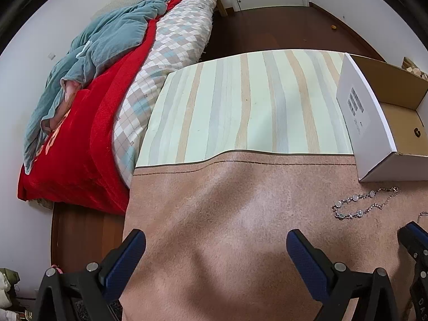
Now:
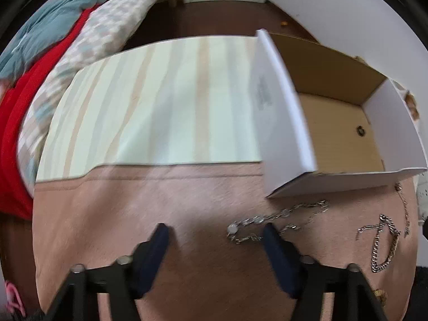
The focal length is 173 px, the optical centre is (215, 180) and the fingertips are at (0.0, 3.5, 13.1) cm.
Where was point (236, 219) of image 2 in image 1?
[340, 197]
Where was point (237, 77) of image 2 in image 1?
[326, 88]
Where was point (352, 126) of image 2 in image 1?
[411, 128]
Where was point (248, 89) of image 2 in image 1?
[337, 97]
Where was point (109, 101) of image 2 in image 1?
[220, 100]
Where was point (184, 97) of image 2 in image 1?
[293, 102]
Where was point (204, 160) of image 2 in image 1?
[316, 151]
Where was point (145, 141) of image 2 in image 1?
[270, 135]
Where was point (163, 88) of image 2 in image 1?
[273, 93]
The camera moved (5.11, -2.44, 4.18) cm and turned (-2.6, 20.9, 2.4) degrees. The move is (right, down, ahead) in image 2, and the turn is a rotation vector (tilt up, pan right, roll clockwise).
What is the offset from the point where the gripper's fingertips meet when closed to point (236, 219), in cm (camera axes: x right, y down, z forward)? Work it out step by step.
Match in image 1: (340, 197)
Lens distortion: large, but it mostly cancels out here
Without the rotation = (340, 197) rotated by (2.6, -20.9, -2.4) degrees = (261, 184)
Parallax in y = 184 - 219 = -35 px
Pixels from centre = 184 - 180 = 4 px
Depth = (focal length * move down - pixels from centre * move ahead) / parallax = (173 * (-2.44) - 4 * 4.18) / (-35) = (-422.12 - 16.72) / (-35) = -438.84 / (-35) = 12.5 cm
Right of the camera = (x - centre x) * depth / focal length = (236 - 215) * 12.5 / 173 = 1.5 cm
Down from the camera = (y - centre y) * depth / focal length = (219 - 180) * 12.5 / 173 = 2.8 cm
Offset = (right, down, depth) - fingertips = (1.5, 2.8, 12.5) - (0.0, 3.5, 13.1) = (1.5, -0.7, -0.6) cm
Would closing now pinch that exact spot? yes
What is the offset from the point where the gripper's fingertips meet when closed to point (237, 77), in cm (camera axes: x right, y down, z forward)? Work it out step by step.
Match in image 1: (326, 88)
Lens distortion: too large to triangulate
Estimated depth: about 16.7 cm
Right of the camera: about 2.5 cm
Down from the camera: about -11.4 cm
Offset = (right, down, depth) - fingertips = (2.5, -11.4, 16.7) - (0.0, 3.5, 13.1) = (2.5, -14.9, 3.6) cm
Would closing now pinch that exact spot? no
